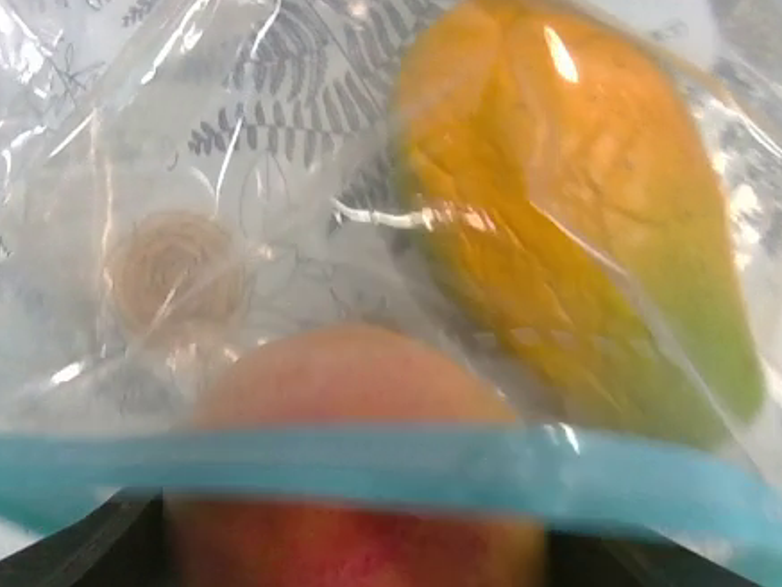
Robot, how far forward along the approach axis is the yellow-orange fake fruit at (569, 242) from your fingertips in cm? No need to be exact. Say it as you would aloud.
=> Three centimetres.
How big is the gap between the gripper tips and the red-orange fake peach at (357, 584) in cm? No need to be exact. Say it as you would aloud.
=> Four centimetres.
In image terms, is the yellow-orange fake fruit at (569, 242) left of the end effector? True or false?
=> False.
